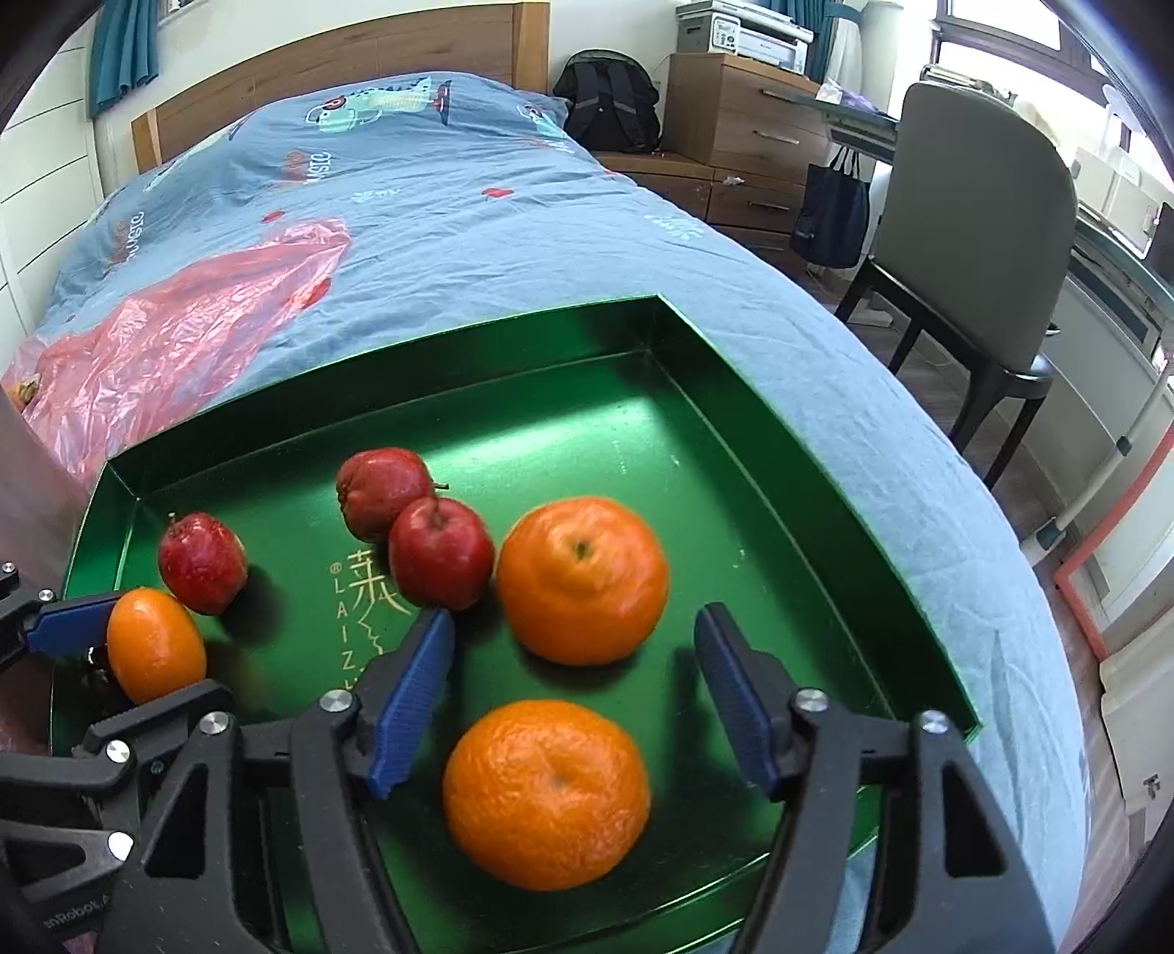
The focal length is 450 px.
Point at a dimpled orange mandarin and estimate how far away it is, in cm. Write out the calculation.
Pixel: (580, 568)
Opposite edges: (556, 501), (609, 661)
Size in pixels = √((609 − 556)² + (661 − 501)²) = 169 px
Real size ≈ 4.3 cm
Distance = focal length × real size / size in pixels = 450 × 4.3 / 169 = 11.4 cm
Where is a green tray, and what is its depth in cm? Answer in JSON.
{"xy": [613, 398], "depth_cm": 19.4}
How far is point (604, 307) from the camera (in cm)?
19.5
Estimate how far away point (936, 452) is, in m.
0.188
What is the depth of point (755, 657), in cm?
8.9
